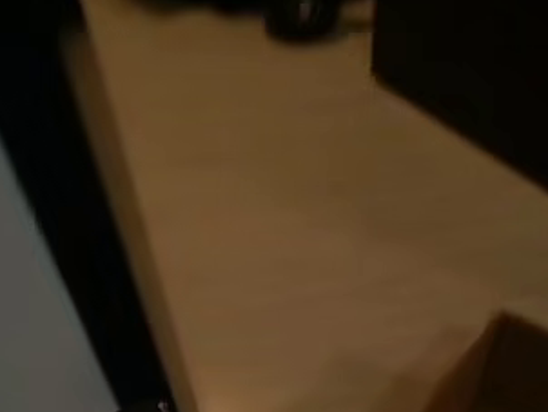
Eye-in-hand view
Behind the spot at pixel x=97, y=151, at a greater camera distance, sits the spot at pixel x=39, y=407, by 10.4 cm.
